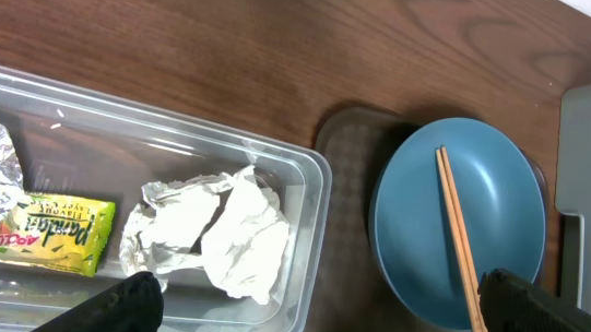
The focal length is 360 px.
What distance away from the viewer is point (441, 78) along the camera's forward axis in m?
0.398

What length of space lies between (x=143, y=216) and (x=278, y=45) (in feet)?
0.656

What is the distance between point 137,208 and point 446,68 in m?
0.352

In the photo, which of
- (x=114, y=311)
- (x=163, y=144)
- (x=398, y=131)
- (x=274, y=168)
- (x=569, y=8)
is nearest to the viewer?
(x=114, y=311)

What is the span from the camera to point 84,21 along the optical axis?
0.305 metres

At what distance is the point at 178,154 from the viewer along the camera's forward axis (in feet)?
1.026

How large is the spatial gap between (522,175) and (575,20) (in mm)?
288

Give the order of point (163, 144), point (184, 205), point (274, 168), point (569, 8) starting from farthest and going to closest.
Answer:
point (569, 8), point (163, 144), point (274, 168), point (184, 205)

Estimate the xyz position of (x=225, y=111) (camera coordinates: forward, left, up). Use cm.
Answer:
(32.9, 6.3, 4.9)

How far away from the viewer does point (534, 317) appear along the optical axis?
0.232ft

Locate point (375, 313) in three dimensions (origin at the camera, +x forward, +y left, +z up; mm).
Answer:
(346, -79, -146)

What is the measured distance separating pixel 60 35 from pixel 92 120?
0.247ft

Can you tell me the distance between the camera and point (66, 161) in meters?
0.289

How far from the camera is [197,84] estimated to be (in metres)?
0.325

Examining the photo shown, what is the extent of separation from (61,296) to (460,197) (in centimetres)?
38.0

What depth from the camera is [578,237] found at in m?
0.400

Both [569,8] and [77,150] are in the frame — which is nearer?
[77,150]

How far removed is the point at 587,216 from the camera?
1.276 ft

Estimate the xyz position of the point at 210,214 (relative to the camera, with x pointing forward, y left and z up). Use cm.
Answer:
(27.4, 6.4, -3.7)

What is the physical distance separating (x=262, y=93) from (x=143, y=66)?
0.105 metres

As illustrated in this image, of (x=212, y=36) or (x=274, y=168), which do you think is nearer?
(x=274, y=168)

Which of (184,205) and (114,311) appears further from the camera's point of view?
(184,205)

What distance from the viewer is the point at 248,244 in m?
0.273
